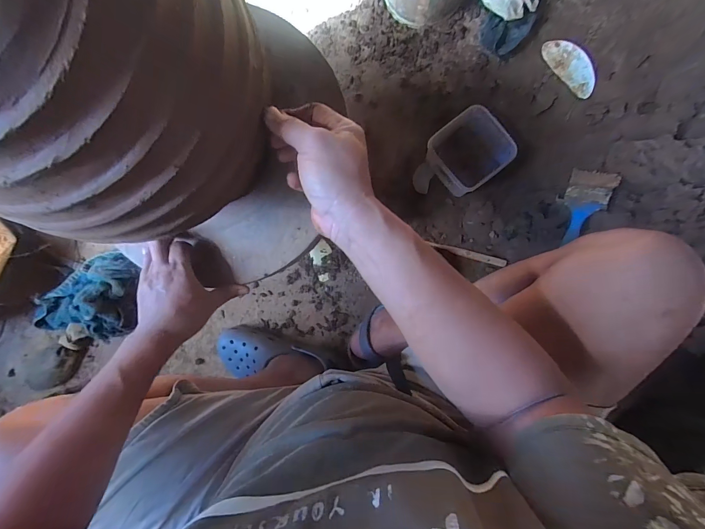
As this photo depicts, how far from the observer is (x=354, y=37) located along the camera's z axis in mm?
722

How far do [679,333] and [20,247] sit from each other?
3.871 feet

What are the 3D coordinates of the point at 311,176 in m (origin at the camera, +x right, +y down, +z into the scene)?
(-0.036, -0.076, 0.288)

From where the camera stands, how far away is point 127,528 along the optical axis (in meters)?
0.390

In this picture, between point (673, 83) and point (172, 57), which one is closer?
point (172, 57)

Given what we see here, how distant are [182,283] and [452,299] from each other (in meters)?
0.333

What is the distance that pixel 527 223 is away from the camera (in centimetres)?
70.0

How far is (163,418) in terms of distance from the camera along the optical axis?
0.436 metres

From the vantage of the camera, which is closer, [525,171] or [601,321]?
[601,321]

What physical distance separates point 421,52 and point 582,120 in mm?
360

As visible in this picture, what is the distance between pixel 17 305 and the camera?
77.7 cm

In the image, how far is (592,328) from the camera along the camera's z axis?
0.350 m

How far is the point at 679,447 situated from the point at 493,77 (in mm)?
856

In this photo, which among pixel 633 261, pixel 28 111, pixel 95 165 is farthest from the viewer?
pixel 633 261

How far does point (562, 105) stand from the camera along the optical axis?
70.3cm

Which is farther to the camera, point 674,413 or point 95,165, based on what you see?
point 674,413

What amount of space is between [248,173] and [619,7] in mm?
846

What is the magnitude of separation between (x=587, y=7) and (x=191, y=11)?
817 millimetres

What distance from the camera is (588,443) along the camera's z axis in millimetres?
224

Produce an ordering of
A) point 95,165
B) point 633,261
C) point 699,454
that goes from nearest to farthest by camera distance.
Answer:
point 95,165
point 633,261
point 699,454

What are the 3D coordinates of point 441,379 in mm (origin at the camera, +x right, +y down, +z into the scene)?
(84, 108, 315)

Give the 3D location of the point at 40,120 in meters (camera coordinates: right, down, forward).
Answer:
(-0.172, -0.079, 0.184)

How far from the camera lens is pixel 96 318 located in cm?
68.8
